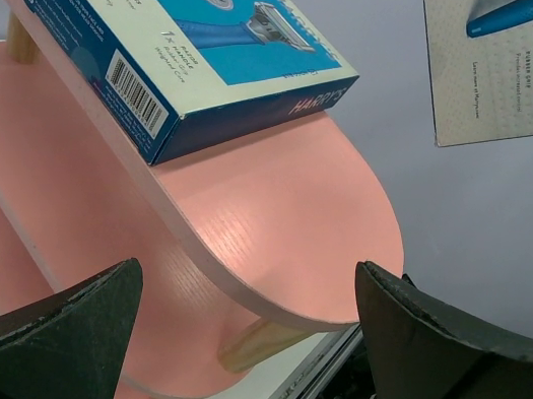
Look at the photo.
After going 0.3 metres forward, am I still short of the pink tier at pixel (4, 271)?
No
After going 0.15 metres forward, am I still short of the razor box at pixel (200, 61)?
No
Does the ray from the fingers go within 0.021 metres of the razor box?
No
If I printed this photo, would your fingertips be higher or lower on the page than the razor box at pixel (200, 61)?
Lower
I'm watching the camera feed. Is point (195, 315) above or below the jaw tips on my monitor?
Below
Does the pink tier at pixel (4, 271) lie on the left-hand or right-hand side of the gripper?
left
